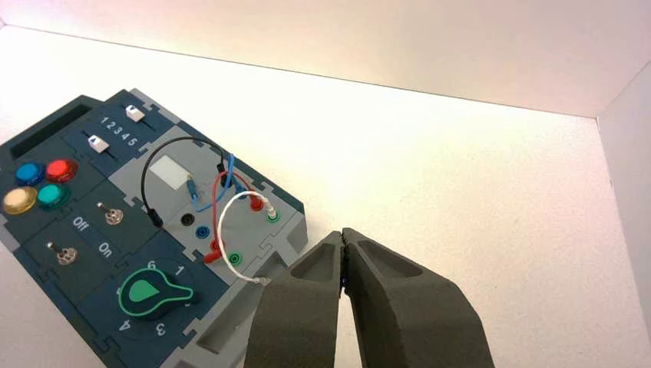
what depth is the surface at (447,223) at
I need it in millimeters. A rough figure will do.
421 millimeters
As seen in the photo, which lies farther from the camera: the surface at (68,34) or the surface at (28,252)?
The surface at (68,34)
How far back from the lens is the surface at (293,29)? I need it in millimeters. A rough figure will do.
508 millimeters
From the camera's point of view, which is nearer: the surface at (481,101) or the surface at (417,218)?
The surface at (417,218)
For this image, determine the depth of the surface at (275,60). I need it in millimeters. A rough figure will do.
564 millimeters
